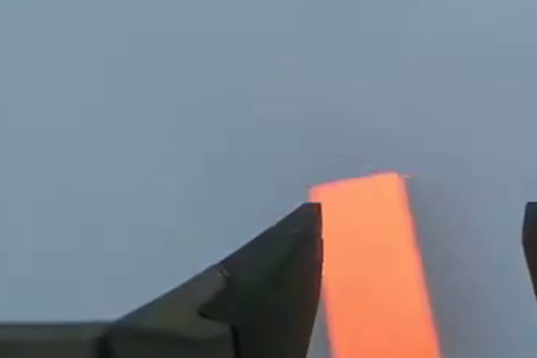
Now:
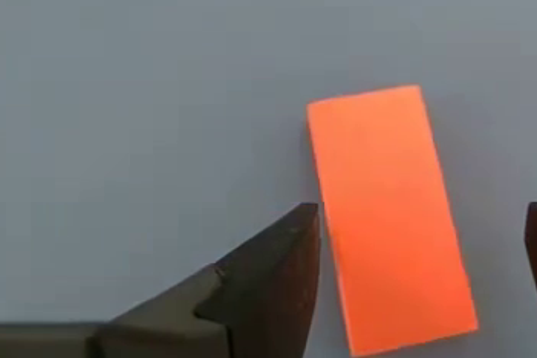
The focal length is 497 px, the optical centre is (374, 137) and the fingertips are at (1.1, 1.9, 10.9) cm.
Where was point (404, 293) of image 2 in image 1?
[377, 337]
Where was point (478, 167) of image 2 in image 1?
[450, 241]
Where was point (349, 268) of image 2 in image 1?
[338, 320]
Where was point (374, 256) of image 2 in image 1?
[356, 308]
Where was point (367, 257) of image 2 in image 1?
[353, 312]
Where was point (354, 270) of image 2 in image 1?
[341, 321]
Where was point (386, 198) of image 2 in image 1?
[368, 264]
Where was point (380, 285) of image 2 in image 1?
[358, 330]
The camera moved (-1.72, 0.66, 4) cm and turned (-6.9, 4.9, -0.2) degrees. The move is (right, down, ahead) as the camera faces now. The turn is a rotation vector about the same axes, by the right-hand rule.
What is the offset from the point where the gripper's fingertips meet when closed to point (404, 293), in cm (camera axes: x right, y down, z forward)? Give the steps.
Same point in image 1: (377, 337)
Lens distortion: small
Corrected for the turn = (377, 337) rotated by (6.9, -4.9, 0.2) degrees = (335, 271)
Parallax in x = 335 − 404 = -69 px
Pixels from centre = 335 − 374 = -39 px
Depth = (focal length × move right − pixels from centre × move ahead) ÷ parallax = (497 × (-1.72) − (-39) × 4) ÷ (-69) = (-854.84 − (-156)) ÷ (-69) = -698.84 ÷ (-69) = 10.1 cm
Right of the camera = (x − centre x) × depth ÷ focal length = (404 − 374) × 10.1 ÷ 497 = 0.6 cm
Down from the camera = (y − centre y) × depth ÷ focal length = (293 − 137) × 10.1 ÷ 497 = 3.2 cm
Offset = (right, down, depth) − fingertips = (0.6, 3.2, 10.1) − (1.1, 1.9, 10.9) = (-0.5, 1.3, -0.8) cm
Between the fingers? yes
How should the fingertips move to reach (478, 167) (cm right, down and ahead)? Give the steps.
Same point in image 1: (450, 241)
Lens distortion: small
Corrected for the turn = (450, 241) rotated by (6.9, -4.9, 0.2) degrees = (406, 179)
Parallax in x = 406 − 478 = -72 px
Pixels from centre = 406 − 374 = 32 px
Depth = (focal length × move right − pixels from centre × move ahead) ÷ parallax = (497 × (-1.72) − 32 × 4) ÷ (-72) = (-854.84 − 128) ÷ (-72) = -982.84 ÷ (-72) = 13.7 cm
Right of the camera = (x − centre x) × depth ÷ focal length = (478 − 374) × 13.7 ÷ 497 = 2.9 cm
Down from the camera = (y − centre y) × depth ÷ focal length = (167 − 137) × 13.7 ÷ 497 = 0.8 cm
Offset = (right, down, depth) − fingertips = (2.9, 0.8, 13.7) − (1.1, 1.9, 10.9) = (1.8, -1.1, 2.8) cm
Between the fingers? no
